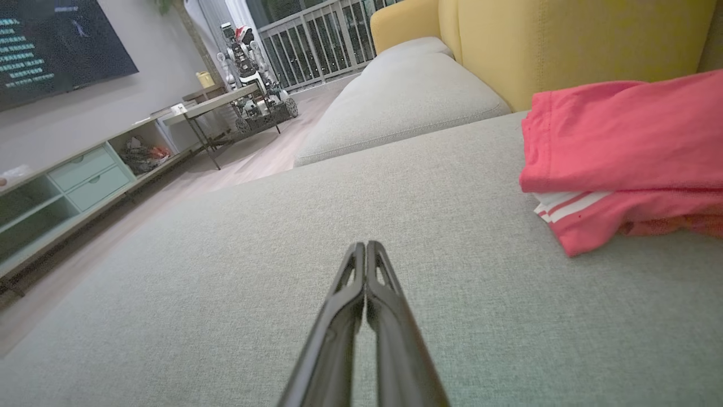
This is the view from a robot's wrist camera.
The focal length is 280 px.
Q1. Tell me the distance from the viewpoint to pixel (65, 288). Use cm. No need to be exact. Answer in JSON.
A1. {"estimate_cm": 132}

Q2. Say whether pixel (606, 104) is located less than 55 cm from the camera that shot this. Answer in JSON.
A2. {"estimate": true}

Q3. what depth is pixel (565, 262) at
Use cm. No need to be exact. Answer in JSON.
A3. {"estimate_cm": 19}

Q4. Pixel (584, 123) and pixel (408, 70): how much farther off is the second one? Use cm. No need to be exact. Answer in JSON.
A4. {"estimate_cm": 87}

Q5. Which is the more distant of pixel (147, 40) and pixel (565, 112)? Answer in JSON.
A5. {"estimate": "pixel (147, 40)"}

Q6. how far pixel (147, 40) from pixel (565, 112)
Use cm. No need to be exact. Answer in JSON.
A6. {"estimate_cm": 372}

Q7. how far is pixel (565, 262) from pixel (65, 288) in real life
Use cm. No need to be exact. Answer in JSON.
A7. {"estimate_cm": 200}

